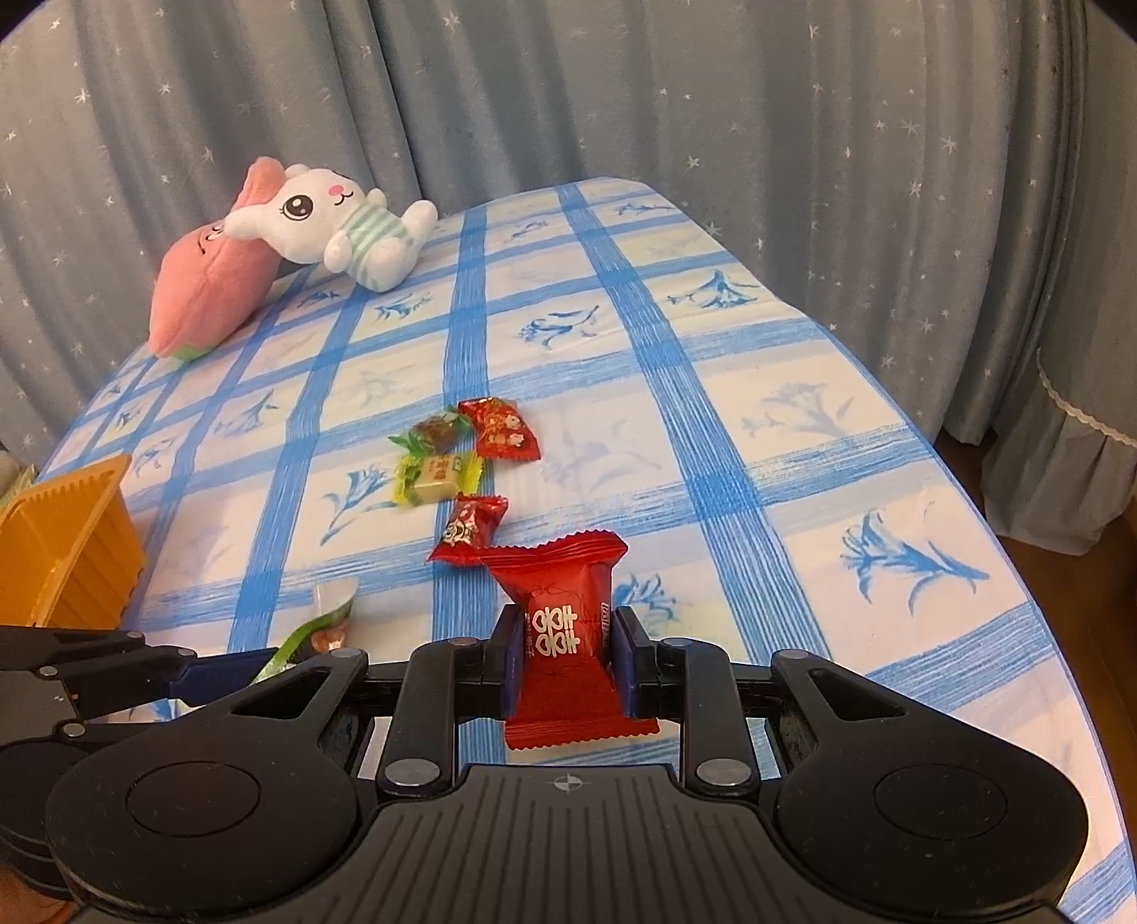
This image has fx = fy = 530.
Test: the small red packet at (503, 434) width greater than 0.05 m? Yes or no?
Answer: No
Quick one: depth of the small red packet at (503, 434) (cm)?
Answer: Estimated at 26.2 cm.
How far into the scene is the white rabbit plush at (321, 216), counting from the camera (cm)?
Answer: About 39.0 cm.
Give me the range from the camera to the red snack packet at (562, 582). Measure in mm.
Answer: Roughly 137 mm.
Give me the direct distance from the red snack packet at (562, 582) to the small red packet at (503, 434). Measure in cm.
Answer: Just about 13.9 cm.
